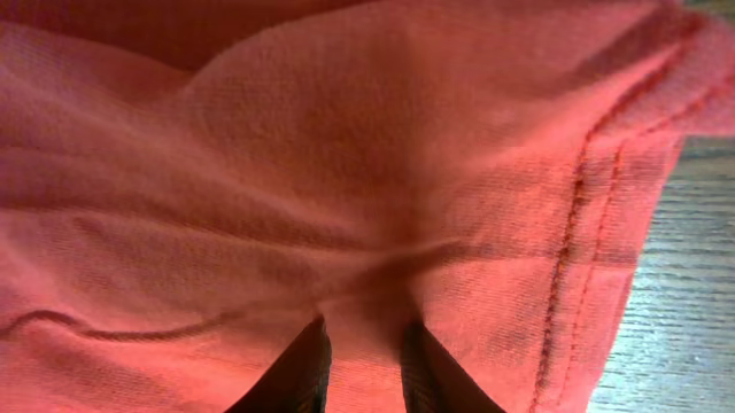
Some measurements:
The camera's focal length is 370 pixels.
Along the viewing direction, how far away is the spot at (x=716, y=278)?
About 3.2 inches
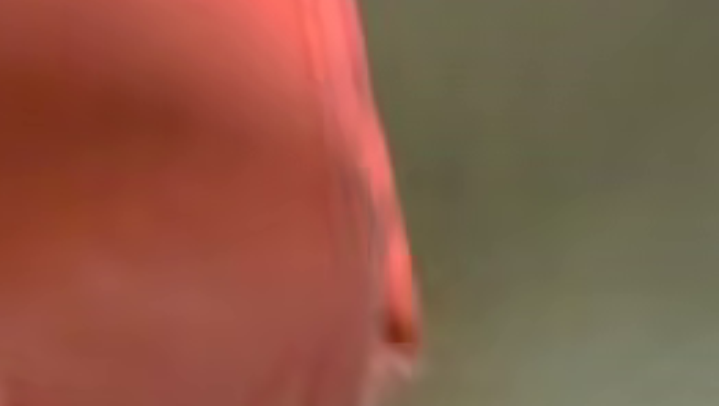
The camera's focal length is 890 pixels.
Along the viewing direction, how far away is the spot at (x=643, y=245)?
About 13.1 inches
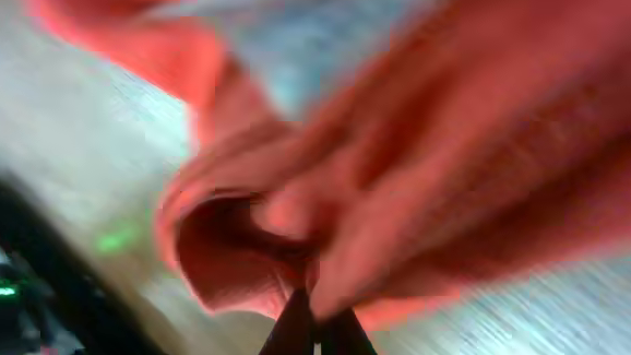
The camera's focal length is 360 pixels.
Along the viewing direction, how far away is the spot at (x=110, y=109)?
About 7.0 inches
